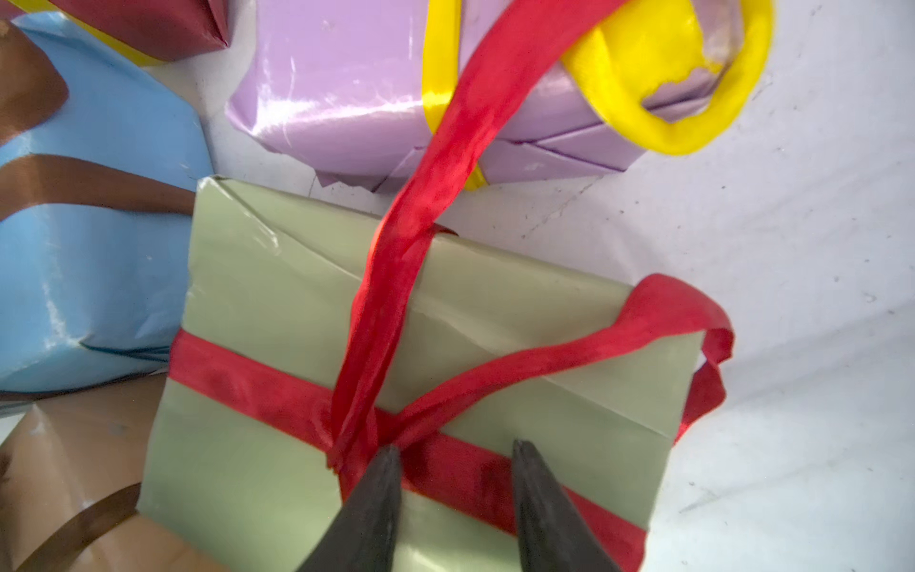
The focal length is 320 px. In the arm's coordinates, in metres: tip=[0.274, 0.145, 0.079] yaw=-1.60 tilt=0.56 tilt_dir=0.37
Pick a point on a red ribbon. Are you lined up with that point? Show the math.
Red ribbon: pixel (396, 277)
Going straight down, the gripper lands at: (455, 459)
Offset right in the picture ≈ -0.017 m
Offset up in the picture ≈ 0.051 m
Picture right, in the arm's axes = (cos(yaw), sin(yaw)) = (cos(-1.60), sin(-1.60)) = (-0.029, -1.000)
Picture up, in the arm's axes = (-sin(yaw), cos(yaw)) = (1.000, -0.029)
Move = offset right × picture right + offset up × picture up = -0.017 × (-0.029, -1.000) + 0.051 × (1.000, -0.029) = (0.051, 0.016) m
Target = tip + move = (0.274, 0.145) + (0.051, 0.016) = (0.325, 0.161) m
Length of the move = √(0.051² + 0.016²) = 0.053 m
Lined up (within 0.02 m)? 0.053 ≥ 0.02, so no
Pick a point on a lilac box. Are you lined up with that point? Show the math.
Lilac box: pixel (346, 89)
Going straight down, the gripper lands at: (455, 459)
Offset right in the picture ≈ -0.029 m
Offset up in the picture ≈ 0.101 m
Picture right, in the arm's axes = (cos(yaw), sin(yaw)) = (cos(-1.60), sin(-1.60)) = (-0.029, -1.000)
Picture up, in the arm's axes = (-sin(yaw), cos(yaw)) = (1.000, -0.029)
Move = offset right × picture right + offset up × picture up = -0.029 × (-0.029, -1.000) + 0.101 × (1.000, -0.029) = (0.102, 0.026) m
Target = tip + move = (0.274, 0.145) + (0.102, 0.026) = (0.376, 0.171) m
Length of the move = √(0.102² + 0.026²) = 0.105 m
Lined up (within 0.02 m)? 0.105 ≥ 0.02, so no
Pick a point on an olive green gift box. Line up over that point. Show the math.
Olive green gift box: pixel (277, 296)
Going straight down, the gripper lands at: (455, 459)
Offset right in the picture ≈ -0.061 m
Offset up in the picture ≈ 0.045 m
Picture right, in the arm's axes = (cos(yaw), sin(yaw)) = (cos(-1.60), sin(-1.60)) = (-0.029, -1.000)
Picture up, in the arm's axes = (-sin(yaw), cos(yaw)) = (1.000, -0.029)
Move = offset right × picture right + offset up × picture up = -0.061 × (-0.029, -1.000) + 0.045 × (1.000, -0.029) = (0.047, 0.060) m
Target = tip + move = (0.274, 0.145) + (0.047, 0.060) = (0.321, 0.205) m
Length of the move = √(0.047² + 0.060²) = 0.076 m
Already lined up (within 0.02 m)? 0.076 ≥ 0.02, so no
